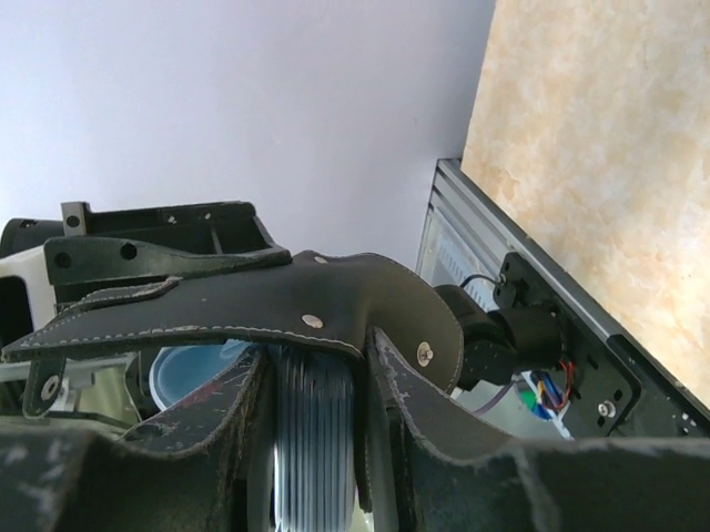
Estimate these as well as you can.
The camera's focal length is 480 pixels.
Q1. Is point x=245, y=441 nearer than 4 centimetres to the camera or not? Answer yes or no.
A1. No

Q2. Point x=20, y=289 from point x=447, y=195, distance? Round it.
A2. Approximately 55 centimetres

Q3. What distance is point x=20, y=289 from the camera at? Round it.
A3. Approximately 23 centimetres

